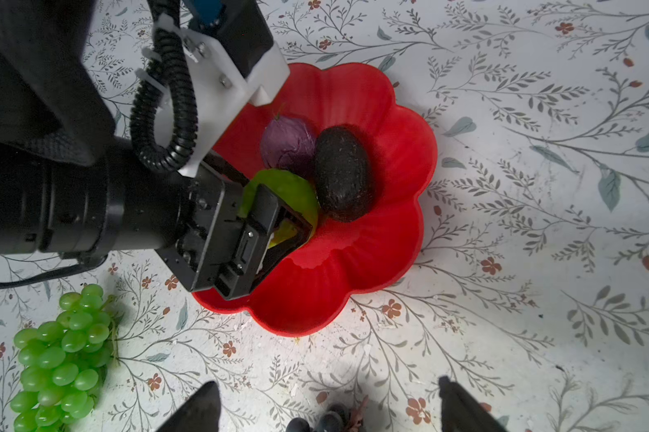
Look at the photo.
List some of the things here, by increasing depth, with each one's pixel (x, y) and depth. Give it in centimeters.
- black avocado: [344, 183]; 23.4 cm
- red flower-shaped bowl: [309, 288]; 25.6 cm
- purple onion: [287, 143]; 26.1 cm

